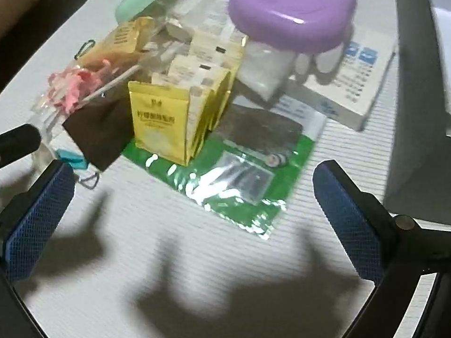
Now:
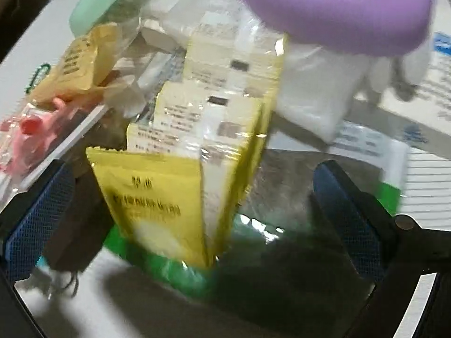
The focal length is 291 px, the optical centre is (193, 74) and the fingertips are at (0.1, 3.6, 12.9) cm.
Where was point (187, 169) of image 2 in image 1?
[182, 96]
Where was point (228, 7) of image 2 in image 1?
[219, 16]
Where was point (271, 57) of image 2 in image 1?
[238, 46]
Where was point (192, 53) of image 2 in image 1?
[195, 40]
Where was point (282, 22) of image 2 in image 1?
[245, 28]
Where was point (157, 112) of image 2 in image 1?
[170, 70]
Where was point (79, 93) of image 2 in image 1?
[123, 56]
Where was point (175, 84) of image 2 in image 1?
[183, 56]
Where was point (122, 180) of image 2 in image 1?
[145, 102]
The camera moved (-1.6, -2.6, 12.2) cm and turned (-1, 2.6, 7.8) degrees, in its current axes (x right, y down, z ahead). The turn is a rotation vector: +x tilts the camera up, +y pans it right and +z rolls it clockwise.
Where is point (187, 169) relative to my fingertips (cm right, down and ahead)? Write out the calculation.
In image 1: (182, 96)
Lens distortion: small
Without the rotation = (182, 96) rotated by (1, -2.6, -7.8) degrees = (172, 93)
Disparity in y = 93 - 169 = -76 px
Pixels from centre = 93 - 74 = 19 px
Depth = (focal length * move down - pixels from centre * move ahead) / disparity = (291 * (-2.6) - 19 * 12.2) / (-76) = (-756.6 - 231.8) / (-76) = -988.4 / (-76) = 13.0 cm
Right of the camera: about -0.3 cm
Down from the camera: about 4.4 cm
From the fingertips = (right, down, depth) - fingertips = (-0.3, 4.4, 13.0) - (0.1, 3.6, 12.9) = (-0.4, 0.8, 0.1) cm
Would closing now pinch that exact spot? yes
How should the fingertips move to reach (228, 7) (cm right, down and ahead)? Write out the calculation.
In image 1: (219, 16)
Lens distortion: small
Without the rotation = (219, 16) rotated by (1, -2.6, -7.8) degrees = (197, 9)
Disparity in x = 197 - 228 = -31 px
Pixels from centre = 197 - 193 = 4 px
Depth = (focal length * move right - pixels from centre * move ahead) / disparity = (291 * (-1.6) - 4 * 12.2) / (-31) = (-465.6 - 48.8) / (-31) = -514.4 / (-31) = 16.6 cm
Right of the camera = (x - centre x) * depth / focal length = (228 - 193) * 16.6 / 291 = 2.0 cm
Down from the camera = (y - centre y) * depth / focal length = (7 - 74) * 16.6 / 291 = -3.8 cm
From the fingertips = (right, down, depth) - fingertips = (2.0, -3.8, 16.6) - (0.1, 3.6, 12.9) = (1.9, -7.4, 3.7) cm
Would closing now pinch that exact spot? no
